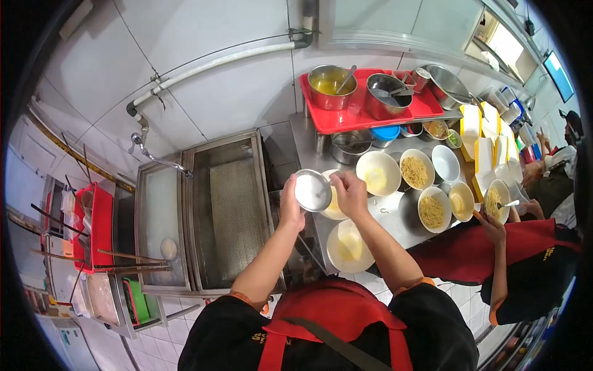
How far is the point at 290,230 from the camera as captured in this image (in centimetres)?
42.1

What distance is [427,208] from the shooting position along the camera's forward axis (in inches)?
21.00

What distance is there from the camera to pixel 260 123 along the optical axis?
0.73 m

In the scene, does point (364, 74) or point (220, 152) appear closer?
point (364, 74)

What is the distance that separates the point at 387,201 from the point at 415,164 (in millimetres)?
175

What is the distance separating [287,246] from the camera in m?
0.42

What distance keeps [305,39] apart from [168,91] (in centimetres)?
44.4

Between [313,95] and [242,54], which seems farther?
[313,95]

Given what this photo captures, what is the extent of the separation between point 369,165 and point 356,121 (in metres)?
0.15

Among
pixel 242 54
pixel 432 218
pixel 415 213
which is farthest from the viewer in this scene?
pixel 415 213

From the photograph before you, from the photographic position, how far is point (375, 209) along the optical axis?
1.920 feet

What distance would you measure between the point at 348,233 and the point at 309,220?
0.22 m

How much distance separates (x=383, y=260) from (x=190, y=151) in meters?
0.78

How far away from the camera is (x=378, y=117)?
0.51 meters

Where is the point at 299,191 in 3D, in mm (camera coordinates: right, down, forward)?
(3, 17, 476)

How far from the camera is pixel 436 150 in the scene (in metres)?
0.60

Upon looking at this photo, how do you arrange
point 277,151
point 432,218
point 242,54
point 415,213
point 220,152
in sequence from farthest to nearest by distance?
point 277,151 > point 220,152 > point 415,213 > point 432,218 > point 242,54

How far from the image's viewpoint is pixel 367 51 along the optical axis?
453mm

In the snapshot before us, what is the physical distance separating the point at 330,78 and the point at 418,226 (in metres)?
0.58

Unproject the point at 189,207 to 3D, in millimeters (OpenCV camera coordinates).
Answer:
(-401, 84, 617)

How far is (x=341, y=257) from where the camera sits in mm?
524

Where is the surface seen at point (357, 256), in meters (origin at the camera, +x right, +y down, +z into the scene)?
(0.179, 0.218, 0.534)
